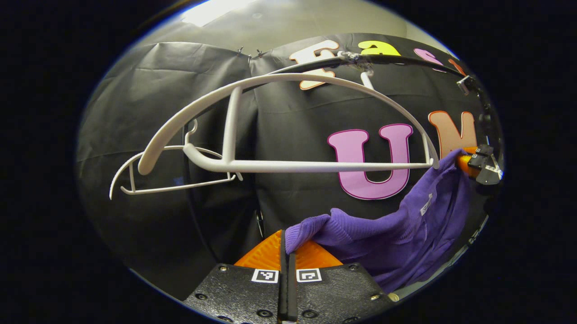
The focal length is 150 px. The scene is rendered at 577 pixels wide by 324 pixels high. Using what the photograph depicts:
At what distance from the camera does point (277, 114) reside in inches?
22.63

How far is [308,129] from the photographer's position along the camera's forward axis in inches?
20.90

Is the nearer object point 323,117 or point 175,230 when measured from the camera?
point 175,230

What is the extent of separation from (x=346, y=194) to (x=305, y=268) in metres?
0.432

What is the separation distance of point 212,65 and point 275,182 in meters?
0.677

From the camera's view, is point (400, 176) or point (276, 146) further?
point (276, 146)

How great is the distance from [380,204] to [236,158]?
0.545m

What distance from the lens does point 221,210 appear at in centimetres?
43.9

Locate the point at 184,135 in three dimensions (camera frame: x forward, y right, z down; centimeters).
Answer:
(25.7, -23.2, -7.4)

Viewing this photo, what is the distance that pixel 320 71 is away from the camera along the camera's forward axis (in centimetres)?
47.1

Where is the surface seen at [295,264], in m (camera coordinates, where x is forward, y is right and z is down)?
(0.073, 0.005, 0.075)

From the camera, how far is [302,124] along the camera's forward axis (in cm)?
53.7

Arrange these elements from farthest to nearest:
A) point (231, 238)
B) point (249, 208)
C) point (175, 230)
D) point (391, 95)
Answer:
point (249, 208), point (231, 238), point (391, 95), point (175, 230)

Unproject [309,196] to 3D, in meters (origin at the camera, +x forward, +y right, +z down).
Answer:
(0.506, 0.079, 0.132)

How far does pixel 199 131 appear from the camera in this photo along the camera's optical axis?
1.331 ft

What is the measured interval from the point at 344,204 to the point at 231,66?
0.875 metres

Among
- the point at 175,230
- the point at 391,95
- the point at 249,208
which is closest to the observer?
the point at 175,230

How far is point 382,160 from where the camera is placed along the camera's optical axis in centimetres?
39.8

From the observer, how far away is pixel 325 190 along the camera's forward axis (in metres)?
0.483

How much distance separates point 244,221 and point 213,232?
14.6 centimetres

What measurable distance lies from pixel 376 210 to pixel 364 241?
367 mm

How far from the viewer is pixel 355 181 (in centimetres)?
44.1
